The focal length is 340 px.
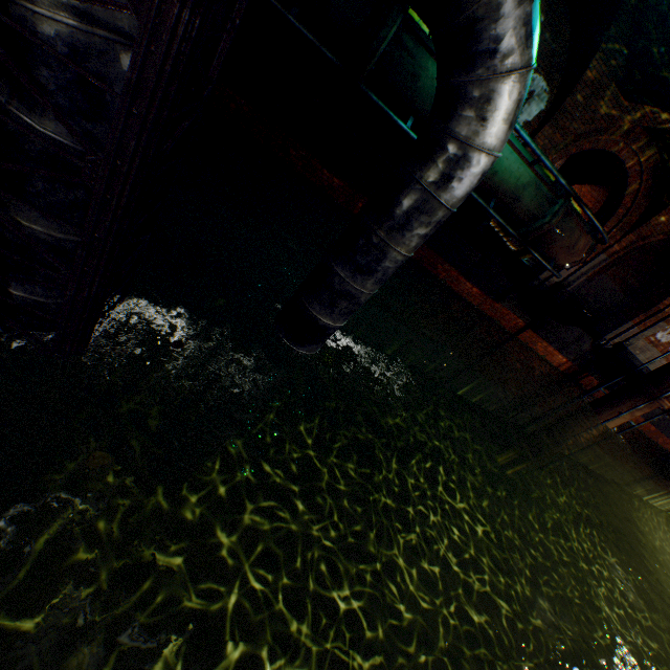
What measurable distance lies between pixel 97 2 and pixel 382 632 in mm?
8741

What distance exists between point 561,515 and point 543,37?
16475 millimetres

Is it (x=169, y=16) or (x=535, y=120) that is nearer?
(x=169, y=16)

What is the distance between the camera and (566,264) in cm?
772

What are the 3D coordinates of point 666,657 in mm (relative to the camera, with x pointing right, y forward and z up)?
(11992, 12125, -11689)

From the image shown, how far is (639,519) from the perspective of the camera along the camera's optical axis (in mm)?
18797

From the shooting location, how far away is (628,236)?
1084 centimetres

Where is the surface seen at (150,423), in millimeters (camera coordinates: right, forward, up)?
(-3322, 6023, -1591)

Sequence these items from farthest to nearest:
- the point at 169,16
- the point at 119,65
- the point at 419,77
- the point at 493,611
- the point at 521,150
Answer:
the point at 493,611 → the point at 521,150 → the point at 419,77 → the point at 119,65 → the point at 169,16

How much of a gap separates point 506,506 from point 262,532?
9.80 meters

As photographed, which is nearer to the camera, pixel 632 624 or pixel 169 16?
pixel 169 16

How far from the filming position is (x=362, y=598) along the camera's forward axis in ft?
21.6

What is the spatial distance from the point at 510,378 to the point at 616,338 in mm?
5803

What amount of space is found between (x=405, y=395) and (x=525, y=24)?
1038cm

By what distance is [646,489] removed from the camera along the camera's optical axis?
62.2 feet

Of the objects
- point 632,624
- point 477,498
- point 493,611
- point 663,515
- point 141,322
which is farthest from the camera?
point 663,515

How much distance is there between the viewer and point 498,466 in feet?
42.8

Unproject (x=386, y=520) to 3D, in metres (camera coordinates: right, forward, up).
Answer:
(1.26, 8.15, -4.52)

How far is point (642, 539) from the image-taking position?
58.6ft

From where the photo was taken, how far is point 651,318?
13.4m

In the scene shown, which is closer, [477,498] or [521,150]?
[521,150]

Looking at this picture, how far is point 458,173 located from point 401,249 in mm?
703

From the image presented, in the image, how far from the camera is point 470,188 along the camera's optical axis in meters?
2.62
